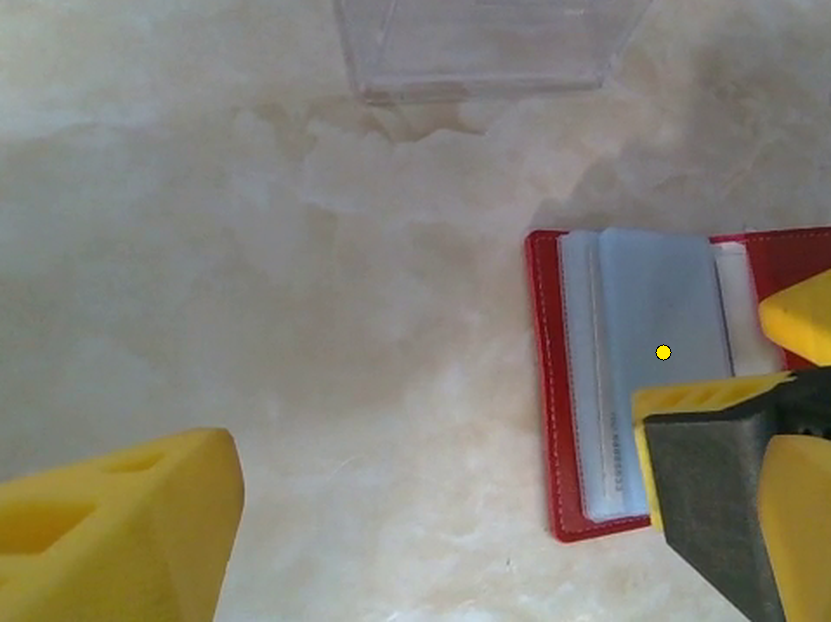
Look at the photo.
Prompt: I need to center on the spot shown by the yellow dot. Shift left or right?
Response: right

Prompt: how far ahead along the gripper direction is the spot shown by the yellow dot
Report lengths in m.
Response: Around 0.130m to go.

